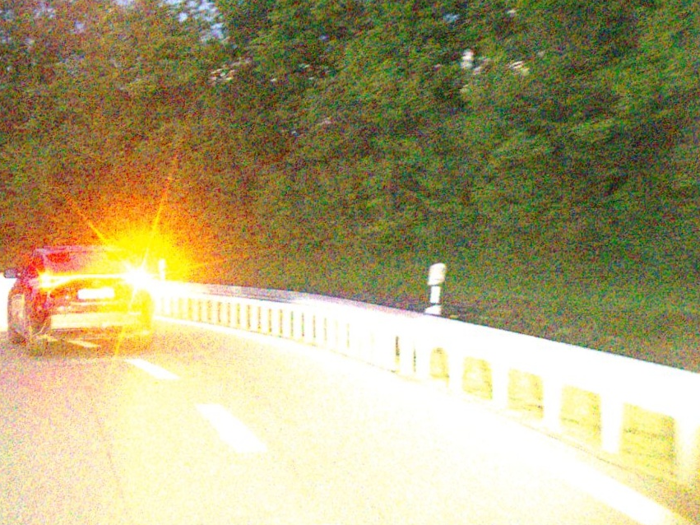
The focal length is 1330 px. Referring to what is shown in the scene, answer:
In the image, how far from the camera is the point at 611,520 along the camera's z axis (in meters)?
7.72

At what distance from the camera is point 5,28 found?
156ft

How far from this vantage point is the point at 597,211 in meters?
20.1

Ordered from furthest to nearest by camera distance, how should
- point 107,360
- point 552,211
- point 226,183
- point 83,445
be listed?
point 226,183 → point 552,211 → point 107,360 → point 83,445

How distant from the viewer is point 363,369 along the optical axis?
17.0 m

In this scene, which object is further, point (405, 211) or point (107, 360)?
point (405, 211)

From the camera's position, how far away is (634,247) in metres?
19.1

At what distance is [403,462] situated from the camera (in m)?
9.87

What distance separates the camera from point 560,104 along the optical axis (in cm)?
1976

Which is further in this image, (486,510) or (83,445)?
(83,445)

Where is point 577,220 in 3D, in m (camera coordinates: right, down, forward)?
(3.43, -0.60, 20.00)

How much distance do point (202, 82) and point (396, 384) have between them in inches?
803

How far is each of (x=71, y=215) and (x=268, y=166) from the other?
434 inches

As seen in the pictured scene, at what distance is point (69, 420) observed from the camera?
41.6ft

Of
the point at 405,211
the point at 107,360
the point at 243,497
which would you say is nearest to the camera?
the point at 243,497

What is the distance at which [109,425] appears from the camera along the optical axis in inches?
483

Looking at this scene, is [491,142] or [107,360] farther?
[491,142]

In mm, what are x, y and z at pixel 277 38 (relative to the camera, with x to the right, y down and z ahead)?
(-1872, -5525, 34318)

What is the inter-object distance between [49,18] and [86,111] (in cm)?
699

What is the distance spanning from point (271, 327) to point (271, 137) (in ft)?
37.1

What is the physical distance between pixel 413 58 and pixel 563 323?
39.8 ft

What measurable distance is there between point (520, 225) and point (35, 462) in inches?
506

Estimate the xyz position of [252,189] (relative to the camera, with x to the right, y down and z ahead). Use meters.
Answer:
(-2.65, -1.88, 35.92)
